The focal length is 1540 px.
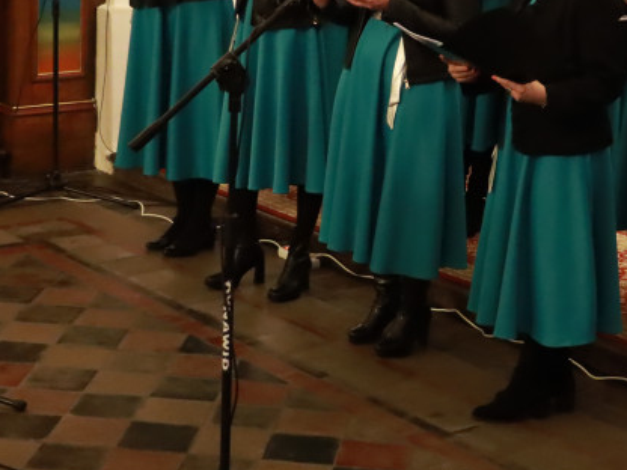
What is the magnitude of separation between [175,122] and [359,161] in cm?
131

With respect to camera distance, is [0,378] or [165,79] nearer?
[0,378]

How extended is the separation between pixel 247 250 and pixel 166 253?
0.57m

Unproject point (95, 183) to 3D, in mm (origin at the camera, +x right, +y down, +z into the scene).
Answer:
(-1090, -262, 7798)

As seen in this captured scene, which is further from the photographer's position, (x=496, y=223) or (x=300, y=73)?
(x=300, y=73)

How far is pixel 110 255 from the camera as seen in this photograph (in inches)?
259

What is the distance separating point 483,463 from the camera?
457cm

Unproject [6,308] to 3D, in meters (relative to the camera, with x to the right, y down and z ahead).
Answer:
(-1.16, 0.28, 5.91)

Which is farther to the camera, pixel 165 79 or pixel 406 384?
pixel 165 79

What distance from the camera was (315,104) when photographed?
601cm

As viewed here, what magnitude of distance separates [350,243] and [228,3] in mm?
1414

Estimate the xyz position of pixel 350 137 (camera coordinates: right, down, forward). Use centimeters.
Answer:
(13, -35, 546)

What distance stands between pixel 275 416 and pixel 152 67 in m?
2.10

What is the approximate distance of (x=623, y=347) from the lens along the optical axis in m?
5.32

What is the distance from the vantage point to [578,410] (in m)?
5.01

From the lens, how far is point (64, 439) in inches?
185

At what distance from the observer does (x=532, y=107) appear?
15.3 ft

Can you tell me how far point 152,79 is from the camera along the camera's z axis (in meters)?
6.49

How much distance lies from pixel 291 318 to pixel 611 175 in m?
1.59

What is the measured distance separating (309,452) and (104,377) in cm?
92

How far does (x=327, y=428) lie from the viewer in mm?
4823
